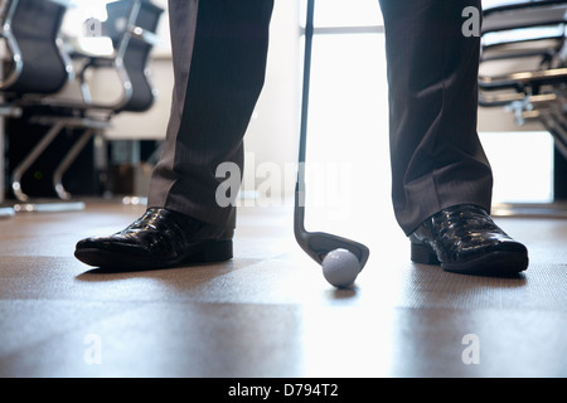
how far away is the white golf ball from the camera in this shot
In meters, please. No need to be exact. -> 1.2
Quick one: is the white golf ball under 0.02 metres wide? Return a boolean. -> false
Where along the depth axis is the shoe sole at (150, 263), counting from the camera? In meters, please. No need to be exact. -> 1.3
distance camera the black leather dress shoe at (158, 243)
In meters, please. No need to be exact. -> 1.3
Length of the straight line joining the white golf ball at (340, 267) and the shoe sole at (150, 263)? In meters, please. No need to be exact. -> 0.3
